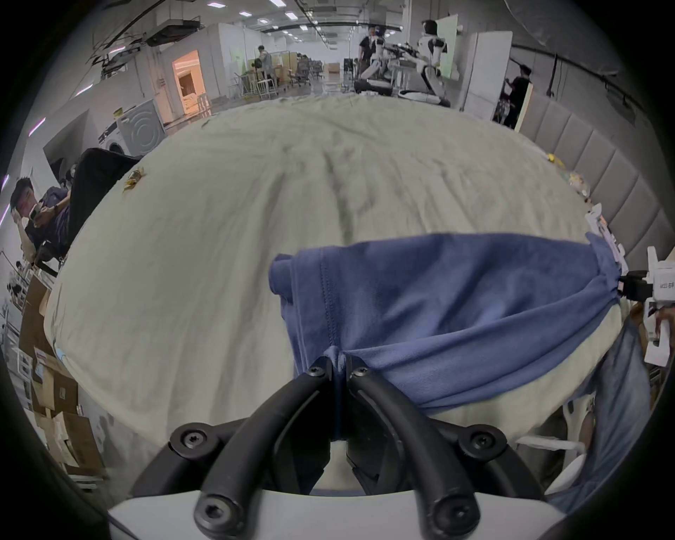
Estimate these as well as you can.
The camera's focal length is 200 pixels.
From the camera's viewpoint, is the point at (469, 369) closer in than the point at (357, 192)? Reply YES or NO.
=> YES
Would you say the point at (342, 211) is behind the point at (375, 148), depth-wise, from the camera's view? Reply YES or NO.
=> NO
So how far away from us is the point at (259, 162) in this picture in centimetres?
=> Approximately 27.4 centimeters
